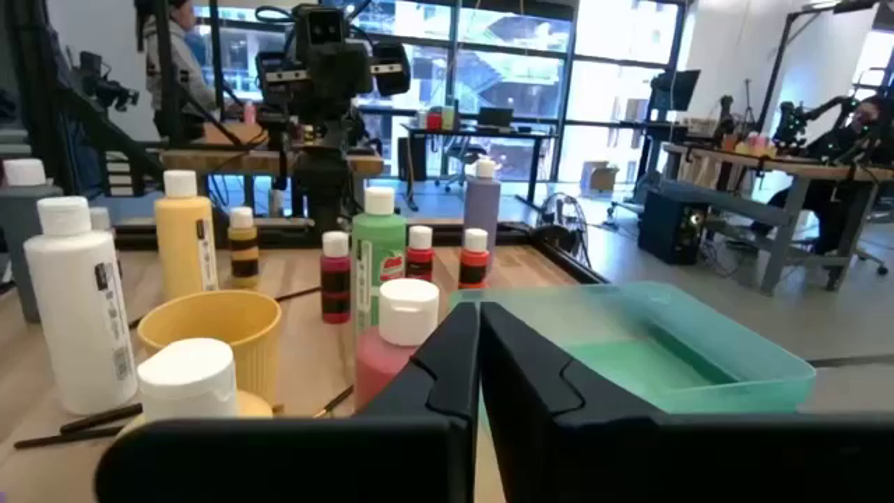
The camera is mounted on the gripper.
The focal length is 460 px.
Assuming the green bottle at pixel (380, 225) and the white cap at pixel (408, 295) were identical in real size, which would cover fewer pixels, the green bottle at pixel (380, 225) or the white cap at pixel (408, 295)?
the green bottle

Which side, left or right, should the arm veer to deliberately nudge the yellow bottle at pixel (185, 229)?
left

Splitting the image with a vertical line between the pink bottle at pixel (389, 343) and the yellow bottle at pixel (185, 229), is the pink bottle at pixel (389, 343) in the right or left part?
right

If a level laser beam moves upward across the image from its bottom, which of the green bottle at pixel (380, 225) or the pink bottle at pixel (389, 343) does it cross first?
the pink bottle

